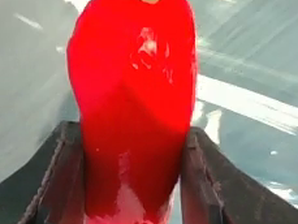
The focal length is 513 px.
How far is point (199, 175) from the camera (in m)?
0.10
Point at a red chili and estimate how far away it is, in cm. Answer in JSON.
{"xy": [133, 108], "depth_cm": 11.6}
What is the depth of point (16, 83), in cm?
23.5
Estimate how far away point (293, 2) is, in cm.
22.2
